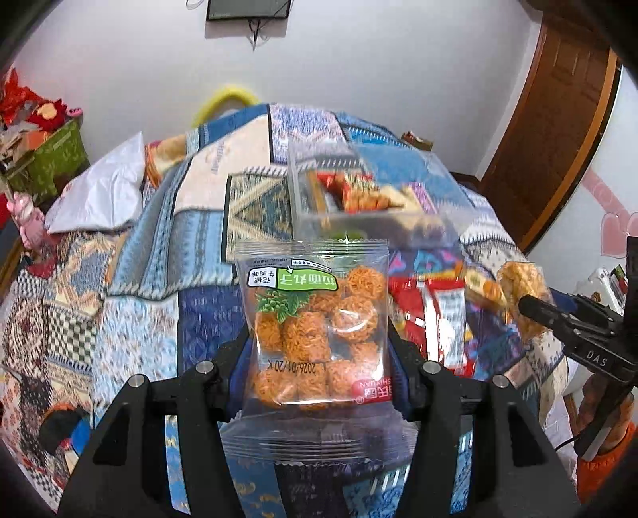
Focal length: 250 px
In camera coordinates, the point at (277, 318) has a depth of 99 millimeters.
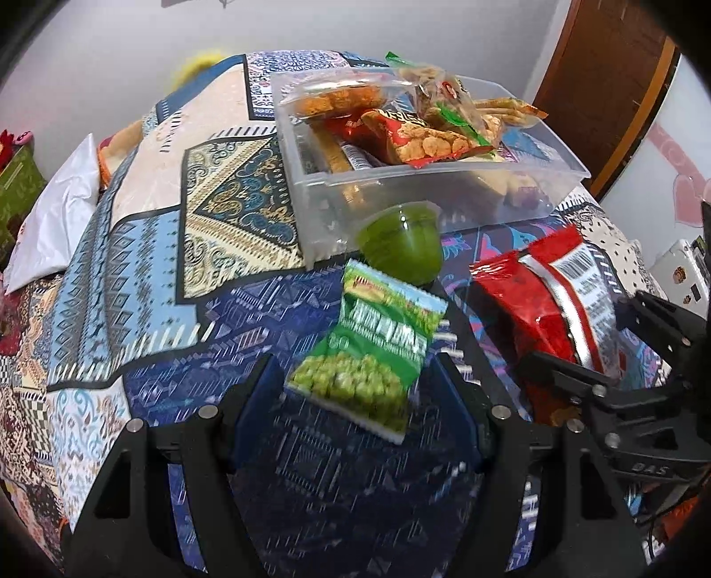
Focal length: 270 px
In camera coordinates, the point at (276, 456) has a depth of 108 millimeters.
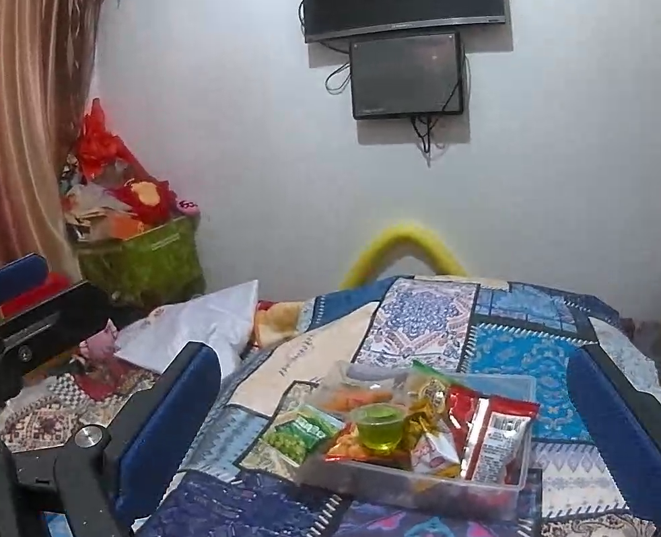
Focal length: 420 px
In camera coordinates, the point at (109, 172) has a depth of 1913 millimeters.
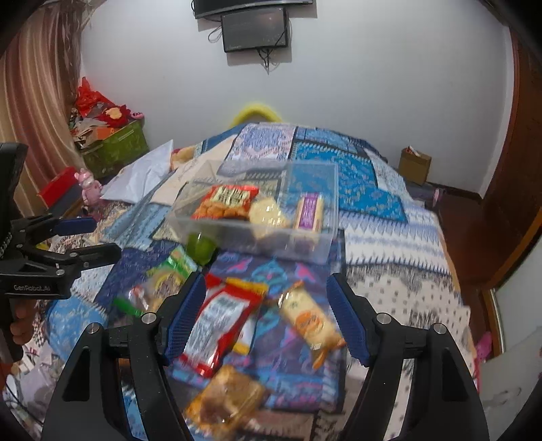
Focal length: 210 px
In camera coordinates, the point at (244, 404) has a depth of 134 millimeters.
